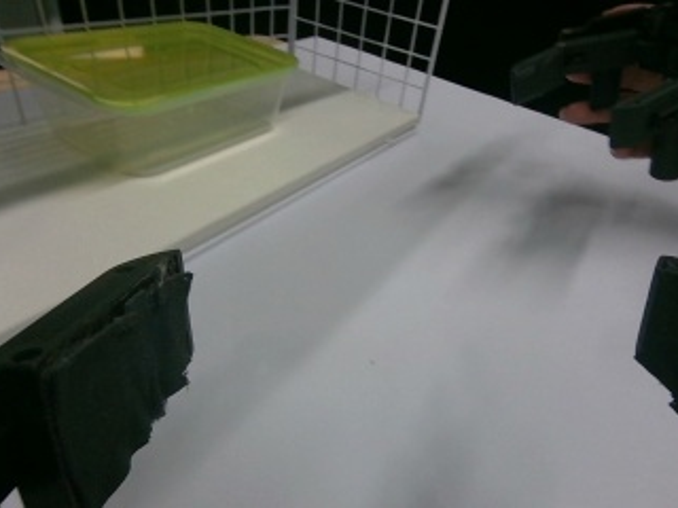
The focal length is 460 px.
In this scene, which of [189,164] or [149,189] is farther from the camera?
[189,164]

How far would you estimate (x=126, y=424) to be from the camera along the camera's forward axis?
0.069 meters

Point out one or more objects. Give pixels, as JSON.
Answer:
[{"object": "container", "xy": [149, 89]}]

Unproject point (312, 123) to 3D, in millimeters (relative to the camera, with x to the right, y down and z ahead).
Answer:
(-21, -104, 369)

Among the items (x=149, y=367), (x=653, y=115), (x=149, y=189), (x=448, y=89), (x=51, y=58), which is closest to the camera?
(x=149, y=367)

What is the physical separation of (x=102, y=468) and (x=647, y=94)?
0.864 ft

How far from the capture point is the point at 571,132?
49.0 cm

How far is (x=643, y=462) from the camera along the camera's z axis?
0.179 meters

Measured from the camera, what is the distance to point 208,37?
1.136ft

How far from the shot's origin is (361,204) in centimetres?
31.0

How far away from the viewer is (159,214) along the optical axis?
0.247m

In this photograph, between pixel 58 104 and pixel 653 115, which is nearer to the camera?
pixel 653 115

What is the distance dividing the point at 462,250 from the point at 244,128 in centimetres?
16.8

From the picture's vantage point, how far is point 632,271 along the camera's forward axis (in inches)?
11.38

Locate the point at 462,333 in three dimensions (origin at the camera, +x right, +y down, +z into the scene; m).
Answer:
(0.062, 0.040, 0.226)

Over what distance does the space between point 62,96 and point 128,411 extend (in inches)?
9.19

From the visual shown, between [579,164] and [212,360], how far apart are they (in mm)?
383

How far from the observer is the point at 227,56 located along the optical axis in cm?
33.2
